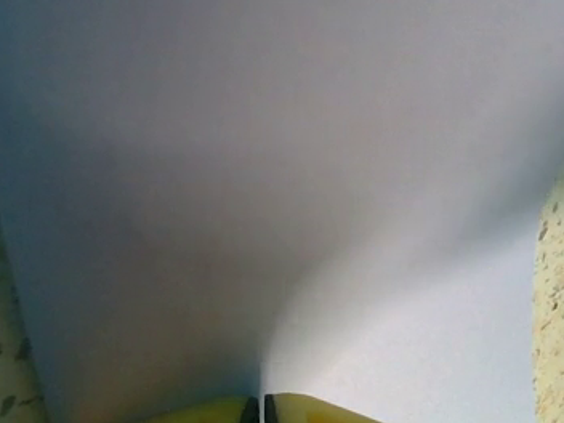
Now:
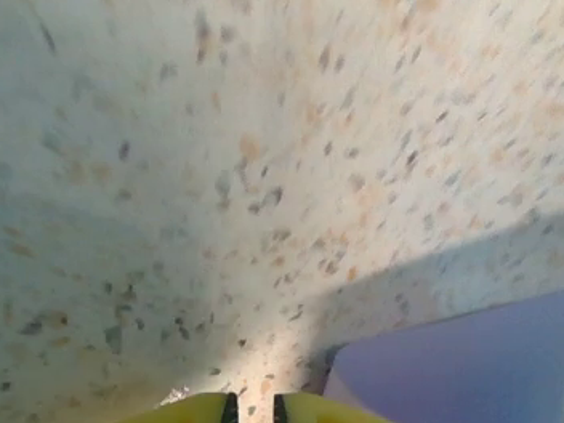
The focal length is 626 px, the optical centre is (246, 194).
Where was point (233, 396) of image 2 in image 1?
on the gripper
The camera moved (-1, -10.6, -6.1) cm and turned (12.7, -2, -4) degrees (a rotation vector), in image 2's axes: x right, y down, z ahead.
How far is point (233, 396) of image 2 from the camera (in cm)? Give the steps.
Match in image 1: it moves with the camera, so can't triangulate
Depth by eye: about 8.9 cm
